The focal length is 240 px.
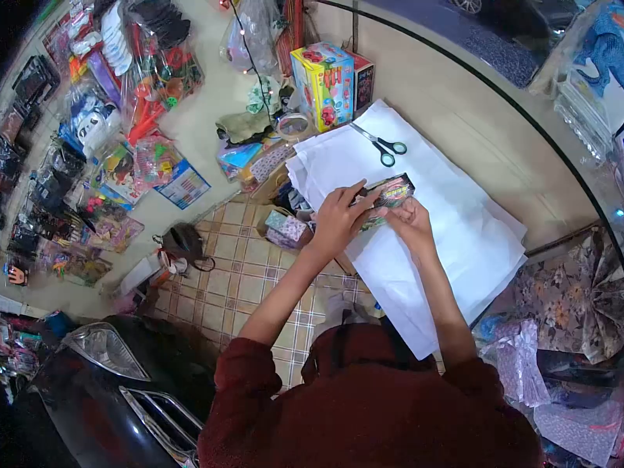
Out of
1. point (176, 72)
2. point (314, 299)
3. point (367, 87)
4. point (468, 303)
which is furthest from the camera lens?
point (314, 299)

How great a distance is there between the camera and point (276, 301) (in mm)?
386

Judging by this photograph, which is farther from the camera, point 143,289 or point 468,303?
point 143,289

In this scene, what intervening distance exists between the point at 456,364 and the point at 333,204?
14.33 inches

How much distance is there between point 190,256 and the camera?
5.112 feet

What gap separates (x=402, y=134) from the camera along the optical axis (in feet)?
1.668

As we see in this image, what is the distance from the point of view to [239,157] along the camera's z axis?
107.5 centimetres

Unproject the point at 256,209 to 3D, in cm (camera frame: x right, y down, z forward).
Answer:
(-40.5, -17.9, 169.8)

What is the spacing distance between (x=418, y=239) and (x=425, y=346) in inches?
8.71

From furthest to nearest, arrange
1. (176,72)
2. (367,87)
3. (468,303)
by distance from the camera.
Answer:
(176,72)
(367,87)
(468,303)

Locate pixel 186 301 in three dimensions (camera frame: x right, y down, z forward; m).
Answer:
(-0.906, 0.477, 1.492)

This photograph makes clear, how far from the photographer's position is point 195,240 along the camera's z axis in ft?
5.208

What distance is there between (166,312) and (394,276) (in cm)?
167.7

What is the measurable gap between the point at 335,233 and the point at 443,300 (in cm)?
21.3

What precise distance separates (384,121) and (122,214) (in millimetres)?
1443

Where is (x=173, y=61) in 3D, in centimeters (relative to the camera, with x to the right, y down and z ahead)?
(-51.2, -59.9, 57.5)

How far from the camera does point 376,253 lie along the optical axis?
464 mm

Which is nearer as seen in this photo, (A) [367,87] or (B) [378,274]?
(B) [378,274]

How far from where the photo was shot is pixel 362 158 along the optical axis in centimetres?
52.8

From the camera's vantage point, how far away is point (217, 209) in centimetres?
168.8

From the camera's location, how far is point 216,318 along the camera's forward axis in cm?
144.6

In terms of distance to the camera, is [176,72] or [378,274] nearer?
[378,274]

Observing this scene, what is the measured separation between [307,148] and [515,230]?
49.9cm
